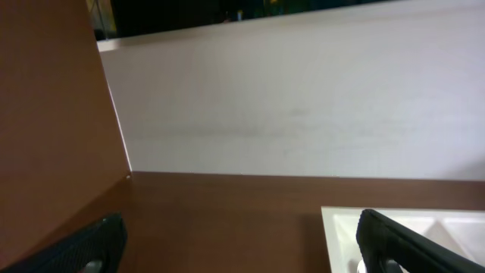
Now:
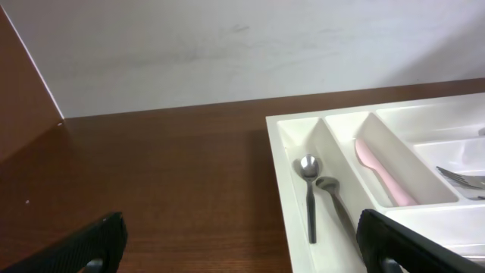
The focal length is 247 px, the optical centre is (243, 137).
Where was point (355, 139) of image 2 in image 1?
hidden
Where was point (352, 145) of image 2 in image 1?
hidden
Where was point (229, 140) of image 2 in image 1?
[281, 222]
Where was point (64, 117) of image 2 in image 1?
[132, 169]
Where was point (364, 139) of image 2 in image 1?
hidden
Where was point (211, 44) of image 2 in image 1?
[271, 123]
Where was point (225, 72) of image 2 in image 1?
[280, 148]
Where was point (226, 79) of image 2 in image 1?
[280, 154]
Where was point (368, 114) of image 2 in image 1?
[434, 221]
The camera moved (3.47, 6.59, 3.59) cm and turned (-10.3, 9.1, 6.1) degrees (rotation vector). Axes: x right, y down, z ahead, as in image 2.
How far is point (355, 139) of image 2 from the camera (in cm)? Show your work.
In image 1: hidden, so can't triangulate
Depth: about 41.7 cm
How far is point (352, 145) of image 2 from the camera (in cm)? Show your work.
In image 1: hidden, so can't triangulate
Depth: about 40.9 cm
